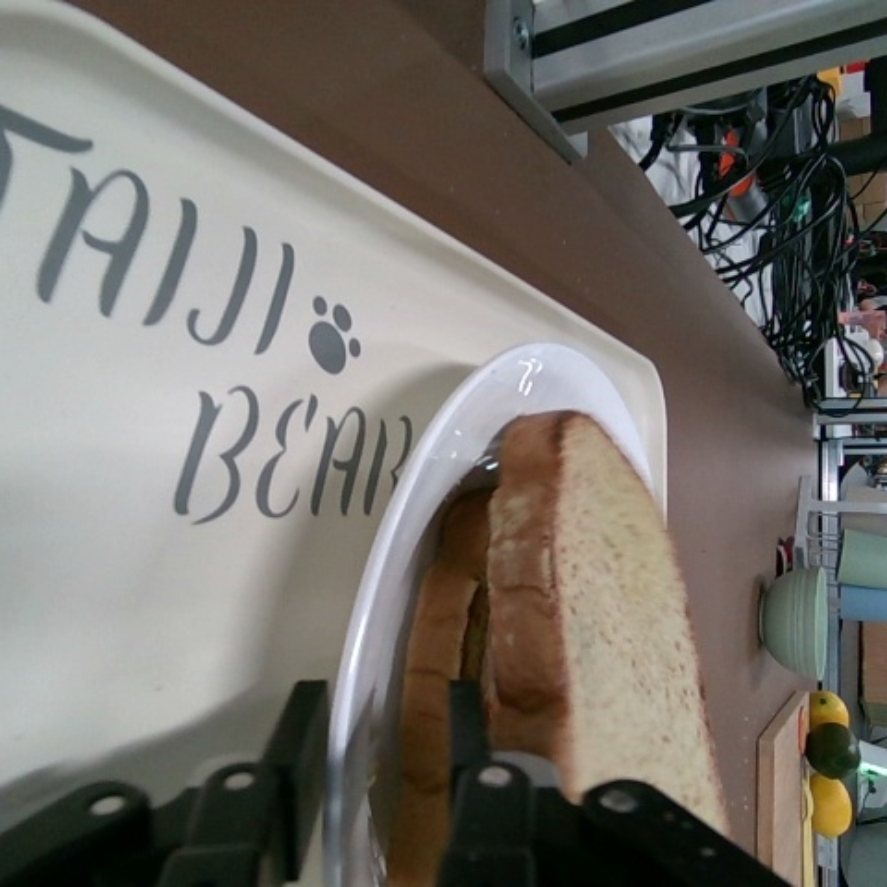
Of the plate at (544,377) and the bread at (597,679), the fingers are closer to the bread.
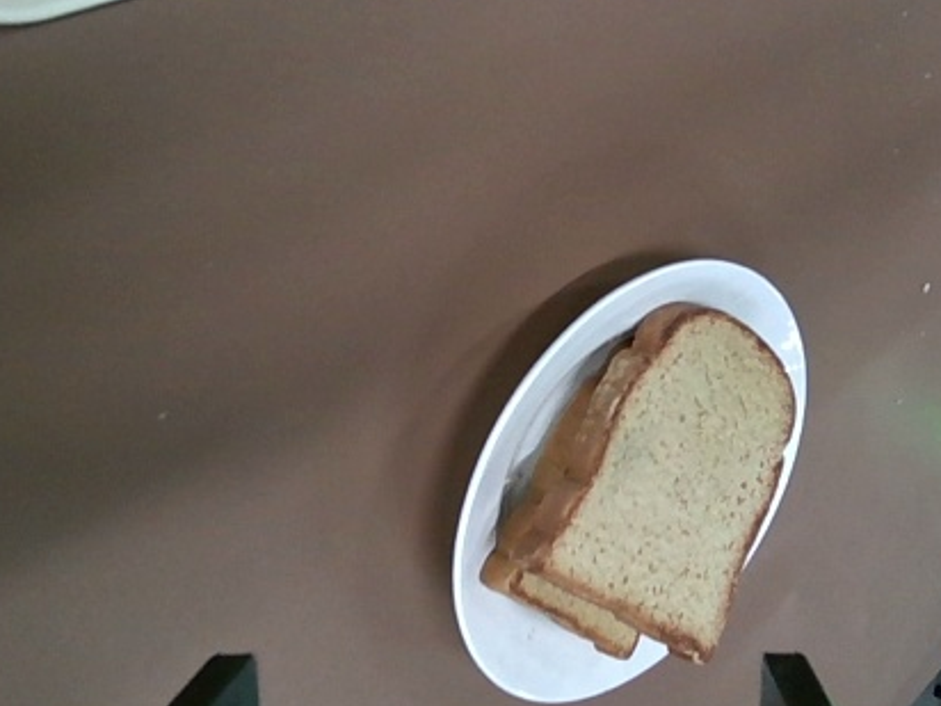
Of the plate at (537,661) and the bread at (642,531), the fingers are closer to the bread.
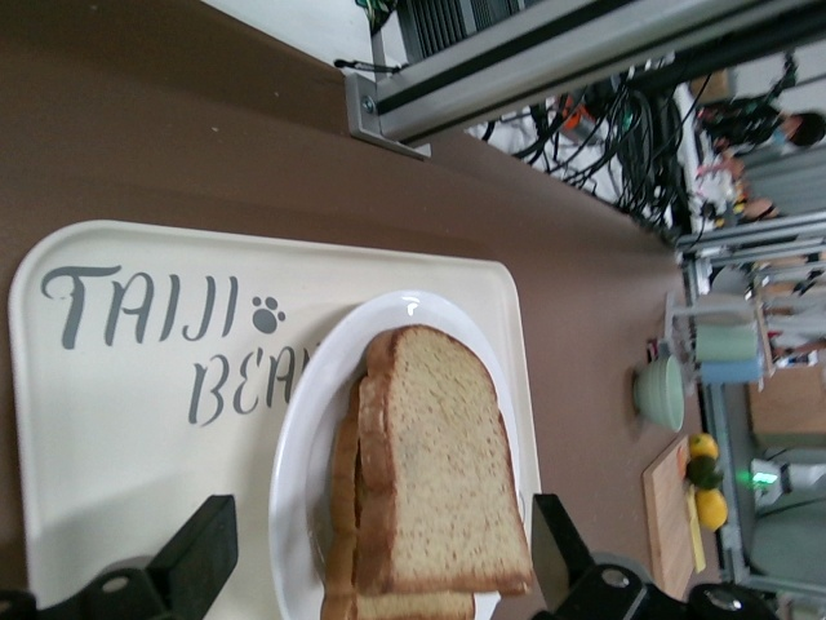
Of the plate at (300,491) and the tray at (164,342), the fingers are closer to the plate.
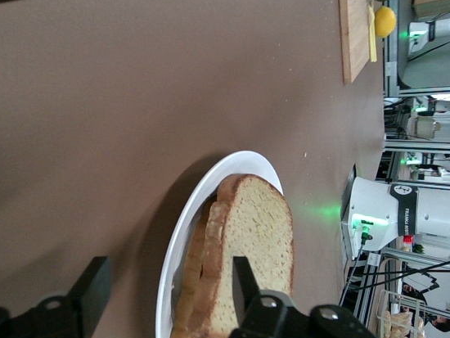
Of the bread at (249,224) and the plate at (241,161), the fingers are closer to the bread.
